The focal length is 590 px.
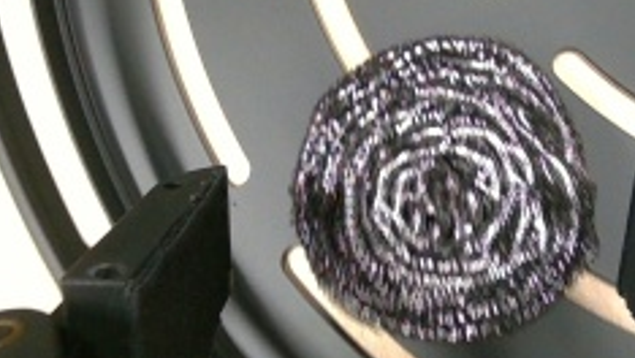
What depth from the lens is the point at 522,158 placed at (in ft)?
0.332

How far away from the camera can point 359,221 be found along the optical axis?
0.356ft

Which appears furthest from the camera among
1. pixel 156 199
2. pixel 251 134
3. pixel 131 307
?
pixel 251 134

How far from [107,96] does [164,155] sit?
23 mm

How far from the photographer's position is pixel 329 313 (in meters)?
0.149

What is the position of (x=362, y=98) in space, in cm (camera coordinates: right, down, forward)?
(0.9, -1.5, 11.0)

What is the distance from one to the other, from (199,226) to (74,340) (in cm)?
2.4

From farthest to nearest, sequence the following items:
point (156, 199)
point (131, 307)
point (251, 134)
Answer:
point (251, 134) > point (156, 199) > point (131, 307)

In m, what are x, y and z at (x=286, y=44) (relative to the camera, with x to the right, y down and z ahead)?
(-0.008, -0.035, 0.153)

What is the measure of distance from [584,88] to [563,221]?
0.052m

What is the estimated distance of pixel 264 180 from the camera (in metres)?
0.153

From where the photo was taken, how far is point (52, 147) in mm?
167

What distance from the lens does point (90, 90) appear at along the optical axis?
0.163m

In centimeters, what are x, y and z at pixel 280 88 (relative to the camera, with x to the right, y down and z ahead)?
(-0.9, -2.4, 15.3)

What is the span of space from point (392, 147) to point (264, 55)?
61mm

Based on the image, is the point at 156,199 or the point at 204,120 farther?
the point at 204,120

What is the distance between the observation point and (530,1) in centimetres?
14.1

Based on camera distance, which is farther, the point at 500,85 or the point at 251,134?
the point at 251,134

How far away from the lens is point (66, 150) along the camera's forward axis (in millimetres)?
165

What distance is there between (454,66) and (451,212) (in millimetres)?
27

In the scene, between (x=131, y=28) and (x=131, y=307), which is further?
(x=131, y=28)

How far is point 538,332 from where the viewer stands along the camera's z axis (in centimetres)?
13.8
